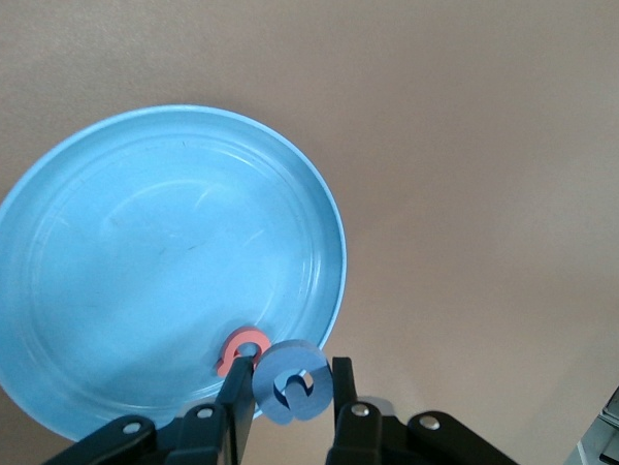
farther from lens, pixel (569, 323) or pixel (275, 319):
Pixel (569, 323)
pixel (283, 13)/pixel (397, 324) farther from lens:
Pixel (397, 324)
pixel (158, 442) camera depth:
0.11 m
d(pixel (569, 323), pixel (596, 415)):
0.21 m
